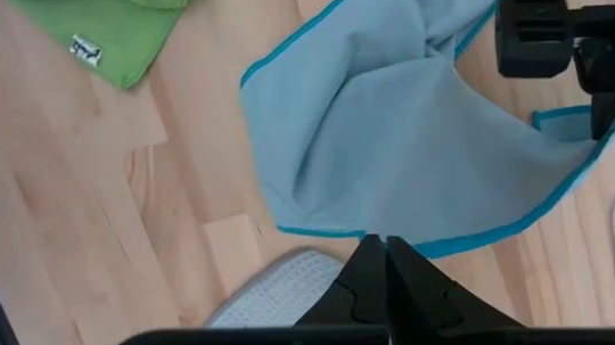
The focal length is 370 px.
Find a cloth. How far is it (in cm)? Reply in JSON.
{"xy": [108, 17], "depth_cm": 29.5}
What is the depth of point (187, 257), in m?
0.33
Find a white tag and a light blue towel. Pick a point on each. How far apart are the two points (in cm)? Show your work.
White tag: at (82, 48), depth ≈ 29.9 cm
Light blue towel: at (394, 156), depth ≈ 32.2 cm
Offset in the image plane ≈ 27.2 cm
Depth offset = 32.2 - 29.9 = 2.3 cm
Distance = √(offset in the image plane² + depth offset²) = √(27.2² + 2.3²) = 27.3 cm
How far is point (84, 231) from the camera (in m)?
0.33
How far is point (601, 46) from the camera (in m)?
0.19
